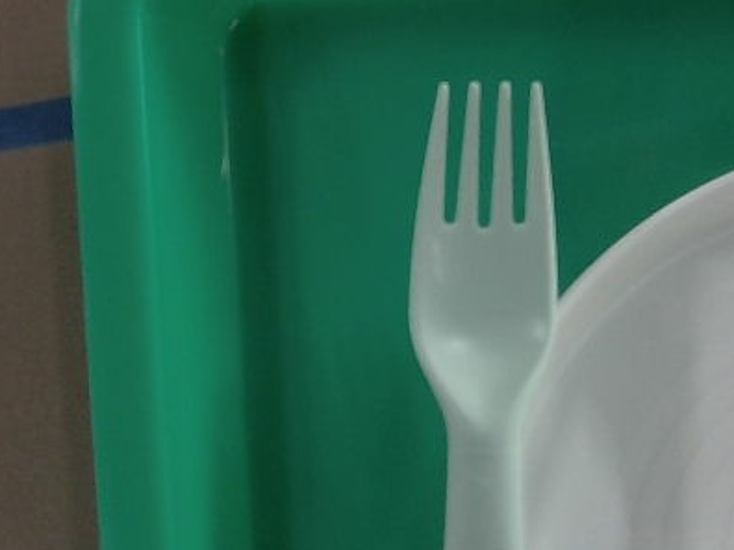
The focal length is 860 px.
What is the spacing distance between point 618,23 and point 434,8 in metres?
0.041

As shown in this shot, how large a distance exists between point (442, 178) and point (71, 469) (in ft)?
0.370

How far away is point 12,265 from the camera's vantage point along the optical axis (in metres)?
0.207

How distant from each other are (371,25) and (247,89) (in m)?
0.031

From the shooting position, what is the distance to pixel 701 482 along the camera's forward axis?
186 millimetres

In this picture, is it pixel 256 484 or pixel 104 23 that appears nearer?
pixel 104 23

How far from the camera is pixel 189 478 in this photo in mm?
177

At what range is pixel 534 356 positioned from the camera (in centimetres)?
15.3

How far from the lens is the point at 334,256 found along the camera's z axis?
7.66 inches

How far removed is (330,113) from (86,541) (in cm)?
11.7

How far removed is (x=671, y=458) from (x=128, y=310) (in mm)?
119

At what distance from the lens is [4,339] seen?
208 mm

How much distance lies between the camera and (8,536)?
21.1 cm

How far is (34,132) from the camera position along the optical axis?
0.673ft

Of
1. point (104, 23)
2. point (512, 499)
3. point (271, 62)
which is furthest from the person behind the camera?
point (271, 62)

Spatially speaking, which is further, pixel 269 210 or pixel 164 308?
pixel 269 210

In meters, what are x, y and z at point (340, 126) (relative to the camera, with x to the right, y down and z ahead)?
(-0.006, -0.033, 0.193)

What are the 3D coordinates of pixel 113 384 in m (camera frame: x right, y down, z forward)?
(-0.049, 0.021, 0.171)

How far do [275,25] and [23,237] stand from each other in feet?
0.254

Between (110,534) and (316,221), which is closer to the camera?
(110,534)

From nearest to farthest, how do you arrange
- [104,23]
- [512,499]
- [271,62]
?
[512,499]
[104,23]
[271,62]

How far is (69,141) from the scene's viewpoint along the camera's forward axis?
20.5 cm

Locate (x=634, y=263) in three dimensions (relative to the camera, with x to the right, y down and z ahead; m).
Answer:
(0.057, -0.002, 0.179)
